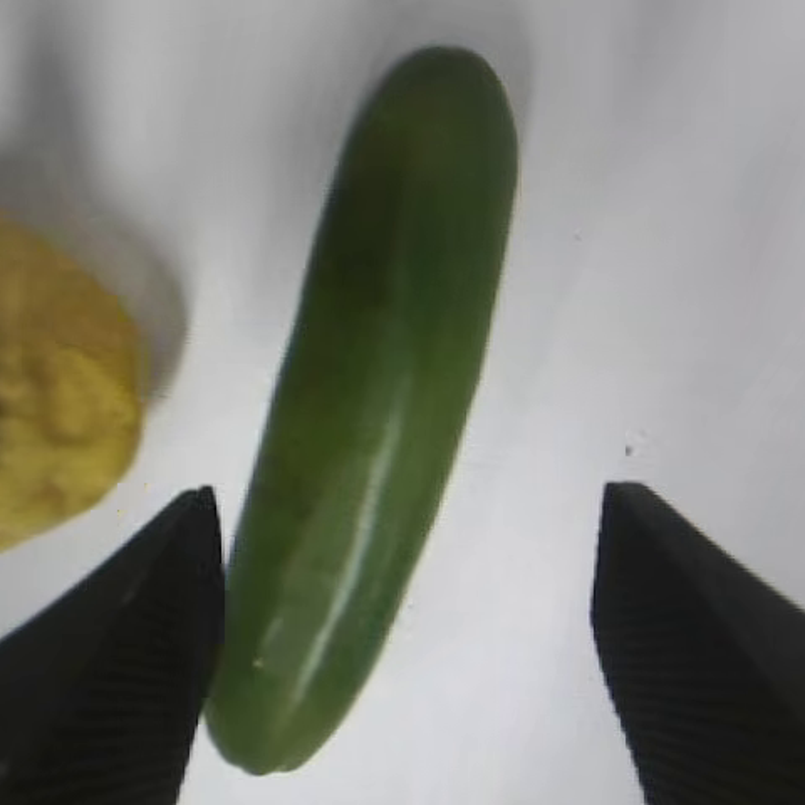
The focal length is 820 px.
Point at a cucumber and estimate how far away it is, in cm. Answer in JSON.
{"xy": [384, 356], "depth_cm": 17.5}
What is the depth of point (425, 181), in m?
0.171
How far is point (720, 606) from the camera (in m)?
0.085
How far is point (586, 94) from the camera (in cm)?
19.9
